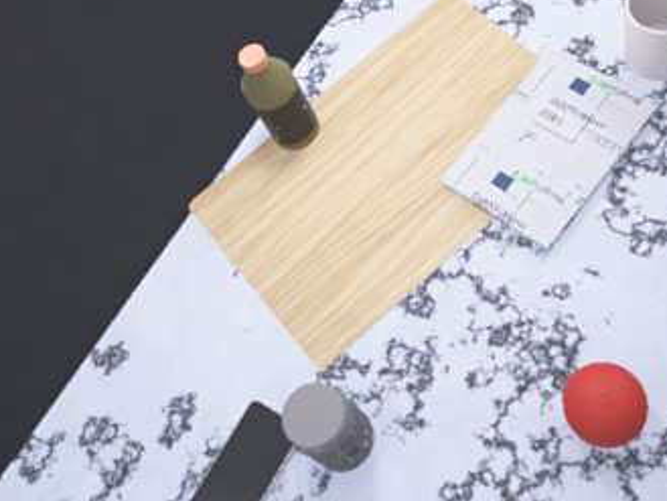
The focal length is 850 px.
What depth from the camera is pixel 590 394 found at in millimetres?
783

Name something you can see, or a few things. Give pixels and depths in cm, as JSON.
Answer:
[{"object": "mug", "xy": [663, 13], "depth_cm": 96.5}, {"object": "phone", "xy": [238, 481], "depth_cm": 91.3}]

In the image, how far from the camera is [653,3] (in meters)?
0.95

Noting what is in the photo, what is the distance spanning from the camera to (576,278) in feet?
2.96

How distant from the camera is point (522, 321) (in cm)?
90.0

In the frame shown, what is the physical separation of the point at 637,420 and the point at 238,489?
0.40 metres

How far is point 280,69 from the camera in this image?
95.9 centimetres

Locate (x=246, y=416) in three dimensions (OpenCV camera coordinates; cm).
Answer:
(-9.2, 17.4, 93.8)

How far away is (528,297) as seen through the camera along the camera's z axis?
0.91 meters

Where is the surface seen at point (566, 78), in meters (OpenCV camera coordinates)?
(0.277, -0.205, 0.982)

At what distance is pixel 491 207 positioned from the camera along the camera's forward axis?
0.94m

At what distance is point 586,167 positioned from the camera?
93.1 centimetres

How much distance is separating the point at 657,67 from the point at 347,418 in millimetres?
525

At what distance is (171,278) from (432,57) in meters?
0.43

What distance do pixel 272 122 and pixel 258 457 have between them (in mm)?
376
